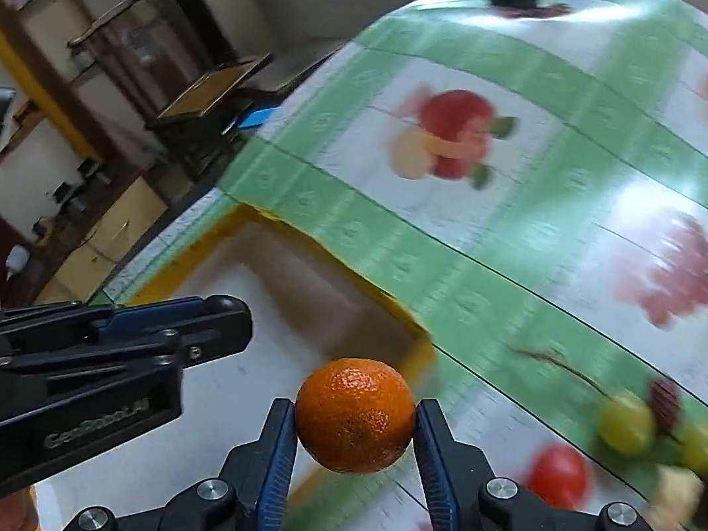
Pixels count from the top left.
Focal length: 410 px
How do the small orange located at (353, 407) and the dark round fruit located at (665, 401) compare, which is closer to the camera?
the small orange

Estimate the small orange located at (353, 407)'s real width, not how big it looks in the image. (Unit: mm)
About 34 mm.

